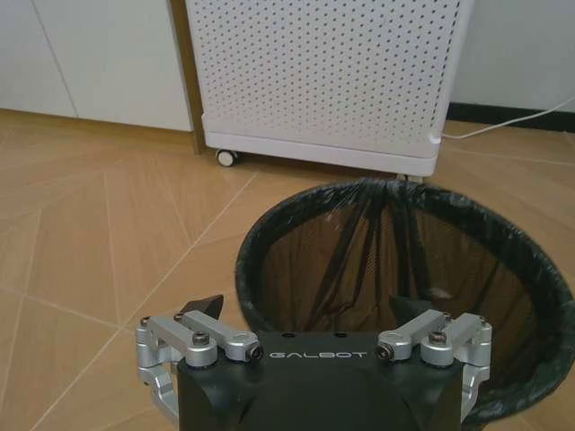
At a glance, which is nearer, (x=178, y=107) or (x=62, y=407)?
(x=62, y=407)

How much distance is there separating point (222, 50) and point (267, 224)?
1.932 feet

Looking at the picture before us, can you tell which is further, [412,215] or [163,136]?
[163,136]

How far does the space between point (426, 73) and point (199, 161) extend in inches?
23.95

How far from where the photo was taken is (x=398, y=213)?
36.6cm

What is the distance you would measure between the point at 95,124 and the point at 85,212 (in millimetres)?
471

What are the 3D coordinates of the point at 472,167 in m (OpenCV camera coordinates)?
(0.480, -0.142, 0.923)

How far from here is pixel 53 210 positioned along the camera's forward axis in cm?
79.8

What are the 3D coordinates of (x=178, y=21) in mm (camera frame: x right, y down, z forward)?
(-251, -455, 795)

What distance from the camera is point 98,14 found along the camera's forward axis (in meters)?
0.839

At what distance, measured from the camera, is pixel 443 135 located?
1080mm

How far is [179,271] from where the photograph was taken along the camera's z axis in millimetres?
637

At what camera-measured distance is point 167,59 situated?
84.6cm

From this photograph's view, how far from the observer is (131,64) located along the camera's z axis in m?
0.888

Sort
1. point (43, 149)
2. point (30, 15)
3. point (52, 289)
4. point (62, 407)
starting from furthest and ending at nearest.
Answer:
1. point (43, 149)
2. point (30, 15)
3. point (52, 289)
4. point (62, 407)

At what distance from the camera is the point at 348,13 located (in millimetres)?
639

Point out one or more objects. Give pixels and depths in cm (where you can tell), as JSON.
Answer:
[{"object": "purifier", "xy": [322, 81], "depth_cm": 72.5}, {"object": "bin", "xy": [395, 297]}]

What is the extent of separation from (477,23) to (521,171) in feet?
1.497
